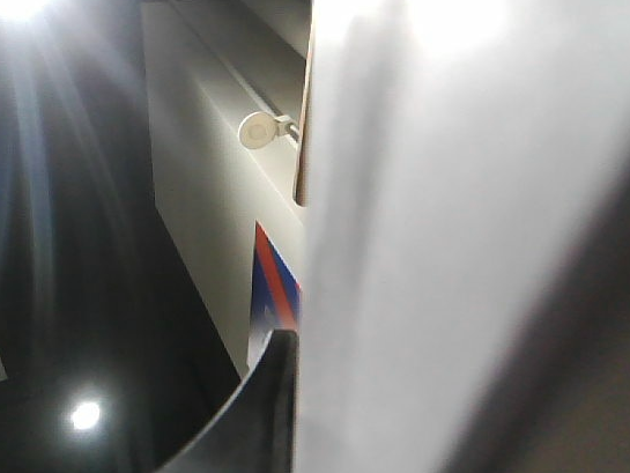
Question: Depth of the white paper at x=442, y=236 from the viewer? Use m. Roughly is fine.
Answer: about 0.05 m

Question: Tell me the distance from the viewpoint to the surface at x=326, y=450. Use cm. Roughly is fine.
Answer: about 7 cm

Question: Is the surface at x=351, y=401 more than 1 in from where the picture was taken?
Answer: yep

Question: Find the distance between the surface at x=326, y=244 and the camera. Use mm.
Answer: about 61 mm

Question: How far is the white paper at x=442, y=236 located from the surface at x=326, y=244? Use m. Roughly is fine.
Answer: about 0.02 m

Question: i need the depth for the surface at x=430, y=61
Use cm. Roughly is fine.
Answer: about 4 cm

